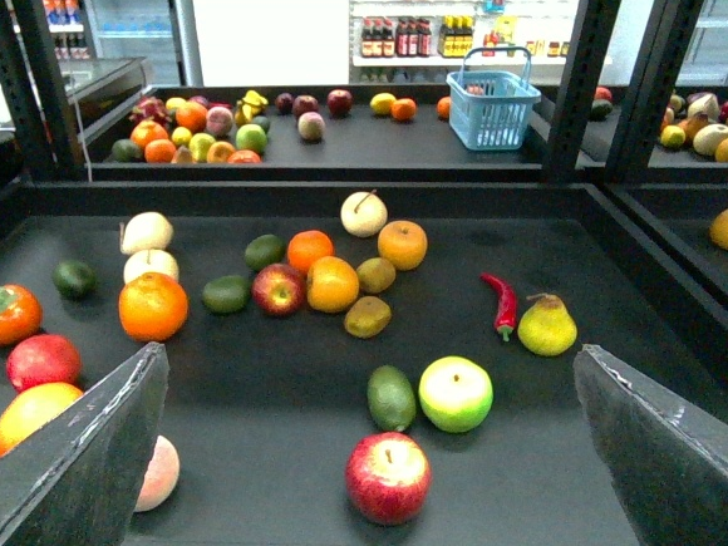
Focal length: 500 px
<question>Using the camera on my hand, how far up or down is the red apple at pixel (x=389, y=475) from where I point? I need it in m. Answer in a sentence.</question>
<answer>In the eye-in-hand camera, the up/down gap between the gripper's aim and the red apple at pixel (x=389, y=475) is 0.352 m down.</answer>
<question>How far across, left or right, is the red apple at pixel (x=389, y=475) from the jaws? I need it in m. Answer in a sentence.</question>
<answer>The left/right displacement of the red apple at pixel (x=389, y=475) relative to the tool tip is 0.052 m to the right.</answer>
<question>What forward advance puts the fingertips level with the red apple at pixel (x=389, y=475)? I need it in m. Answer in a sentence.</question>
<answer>For the fingertips to be even with the red apple at pixel (x=389, y=475), the arm must advance 0.227 m.</answer>
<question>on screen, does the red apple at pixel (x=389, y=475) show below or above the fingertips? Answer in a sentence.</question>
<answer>In the photo, the red apple at pixel (x=389, y=475) is below the fingertips.</answer>
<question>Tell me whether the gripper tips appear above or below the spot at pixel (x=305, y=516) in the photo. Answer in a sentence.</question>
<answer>The gripper tips appear above the spot at pixel (x=305, y=516) in the photo.</answer>
